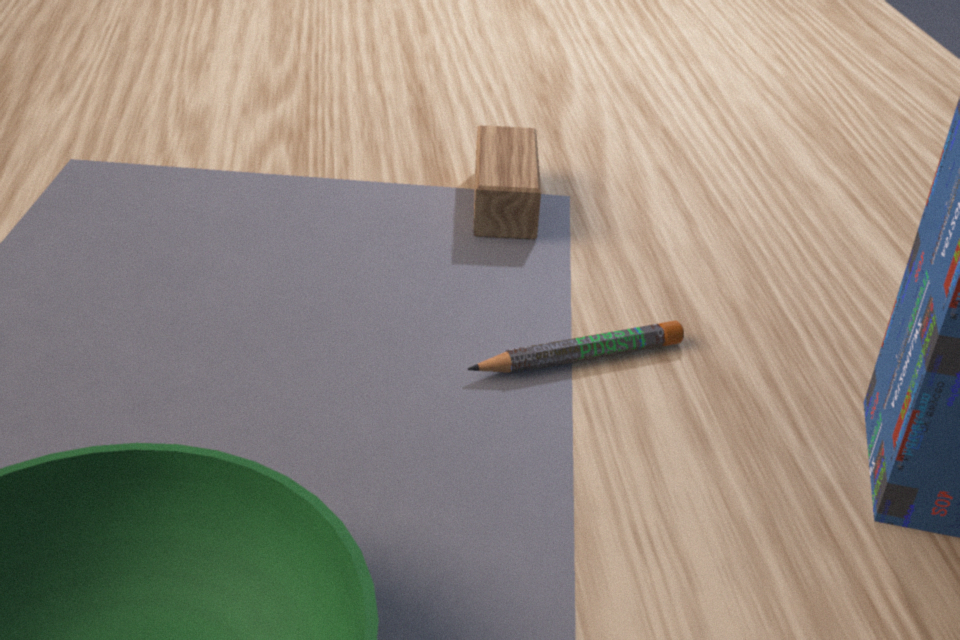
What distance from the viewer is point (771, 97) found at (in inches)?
26.08

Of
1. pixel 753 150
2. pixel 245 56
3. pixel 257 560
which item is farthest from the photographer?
pixel 245 56

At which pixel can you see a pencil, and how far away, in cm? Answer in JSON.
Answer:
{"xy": [583, 348], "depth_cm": 42.5}

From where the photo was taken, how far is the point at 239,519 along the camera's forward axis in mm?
320

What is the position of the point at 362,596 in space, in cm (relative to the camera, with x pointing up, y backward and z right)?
(-7.0, -27.9, -3.0)

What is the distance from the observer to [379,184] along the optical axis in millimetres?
544

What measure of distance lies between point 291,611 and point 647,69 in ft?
1.568

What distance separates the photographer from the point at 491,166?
1.665 ft

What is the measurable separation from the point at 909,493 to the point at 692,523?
70mm

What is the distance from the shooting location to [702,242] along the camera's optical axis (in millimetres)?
513

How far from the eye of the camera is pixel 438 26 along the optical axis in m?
0.734

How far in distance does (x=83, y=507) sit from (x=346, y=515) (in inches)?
3.16

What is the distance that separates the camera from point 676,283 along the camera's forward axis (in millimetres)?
482

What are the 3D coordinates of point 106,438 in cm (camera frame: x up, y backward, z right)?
(-4.1, -37.9, -12.8)

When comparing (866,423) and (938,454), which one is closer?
(938,454)

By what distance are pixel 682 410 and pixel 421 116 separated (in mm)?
273

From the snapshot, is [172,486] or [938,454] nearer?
[172,486]

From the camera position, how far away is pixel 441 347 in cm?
43.3
